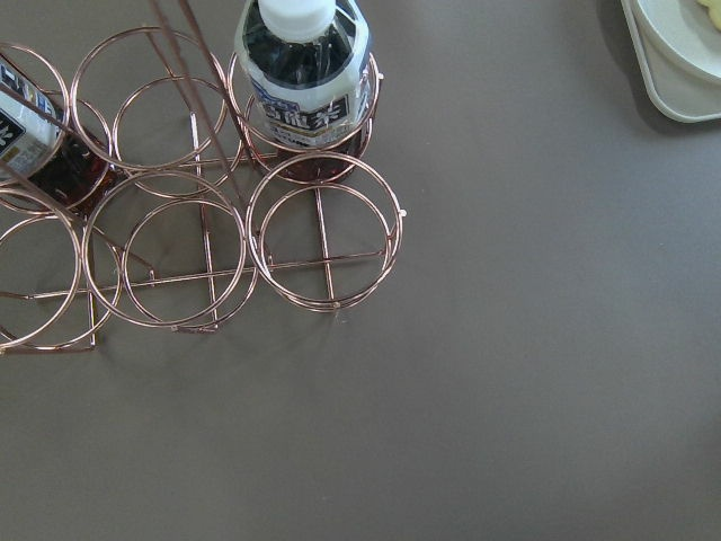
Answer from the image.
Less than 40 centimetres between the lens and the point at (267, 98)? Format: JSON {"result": true}
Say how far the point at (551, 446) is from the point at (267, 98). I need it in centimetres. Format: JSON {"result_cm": 31.9}
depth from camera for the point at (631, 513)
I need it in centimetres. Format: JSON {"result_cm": 39.1}
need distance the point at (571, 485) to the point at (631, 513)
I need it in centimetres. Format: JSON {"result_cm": 5.0}
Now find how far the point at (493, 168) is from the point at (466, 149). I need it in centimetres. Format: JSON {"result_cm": 2.7}
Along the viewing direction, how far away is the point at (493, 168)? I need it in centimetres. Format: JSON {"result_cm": 42.3}
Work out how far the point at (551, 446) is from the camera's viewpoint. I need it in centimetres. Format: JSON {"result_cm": 39.4}
